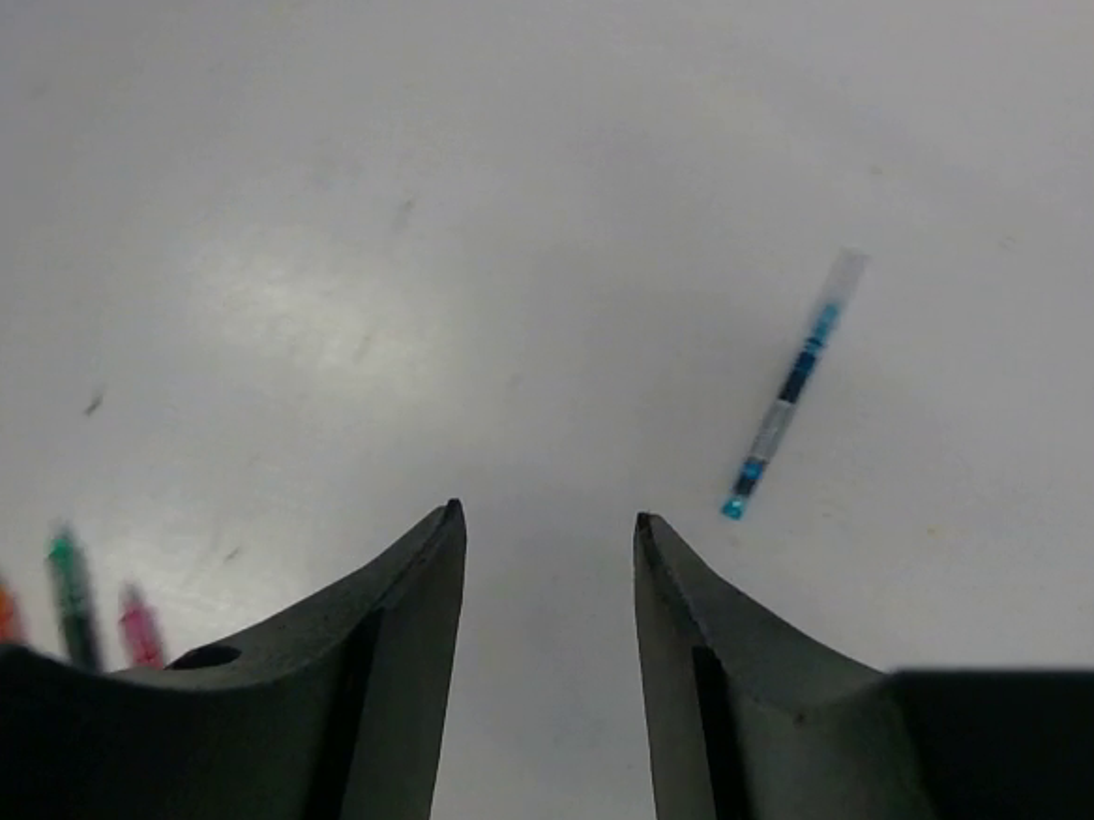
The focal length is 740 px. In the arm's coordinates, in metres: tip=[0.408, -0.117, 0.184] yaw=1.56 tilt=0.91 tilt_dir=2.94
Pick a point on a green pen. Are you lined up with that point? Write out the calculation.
Green pen: pixel (68, 566)
Going straight down, the gripper lands at: (473, 483)
Offset right in the picture ≈ -0.159 m
Offset up in the picture ≈ -0.033 m
Picture right, in the arm's axes = (cos(yaw), sin(yaw)) = (cos(1.56), sin(1.56)) = (0.011, 1.000)
Picture up, in the arm's axes = (-sin(yaw), cos(yaw)) = (-1.000, 0.011)
Move = offset right × picture right + offset up × picture up = -0.159 × (0.011, 1.000) + (-0.033) × (-1.000, 0.011) = (0.031, -0.159) m
New position = tip + move = (0.408, -0.117) + (0.031, -0.159) = (0.439, -0.276) m
Length of the move = √(0.031² + (-0.159)²) = 0.162 m
Lined up (within 0.02 m)? 0.162 ≥ 0.02, so no
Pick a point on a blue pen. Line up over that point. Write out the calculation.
Blue pen: pixel (847, 270)
Going straight down, the gripper lands at: (473, 483)
Offset right in the picture ≈ 0.178 m
Offset up in the picture ≈ 0.103 m
Picture right, in the arm's axes = (cos(yaw), sin(yaw)) = (cos(1.56), sin(1.56)) = (0.011, 1.000)
Picture up, in the arm's axes = (-sin(yaw), cos(yaw)) = (-1.000, 0.011)
Move = offset right × picture right + offset up × picture up = 0.178 × (0.011, 1.000) + 0.103 × (-1.000, 0.011) = (-0.101, 0.179) m
New position = tip + move = (0.408, -0.117) + (-0.101, 0.179) = (0.307, 0.062) m
Length of the move = √((-0.101)² + 0.179²) = 0.206 m
Lined up before the move (within 0.02 m)? 0.206 ≥ 0.02, so no
